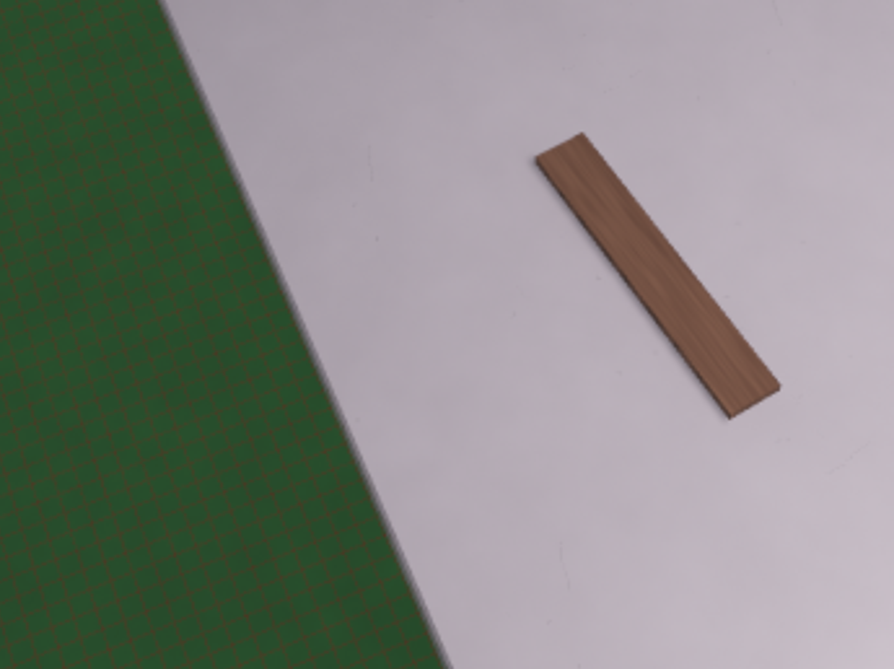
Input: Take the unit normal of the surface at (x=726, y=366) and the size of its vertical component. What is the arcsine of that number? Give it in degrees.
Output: 90 deg
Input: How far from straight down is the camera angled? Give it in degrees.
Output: 28 deg
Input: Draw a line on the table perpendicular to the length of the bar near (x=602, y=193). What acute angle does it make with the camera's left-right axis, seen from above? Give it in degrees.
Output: 26 deg
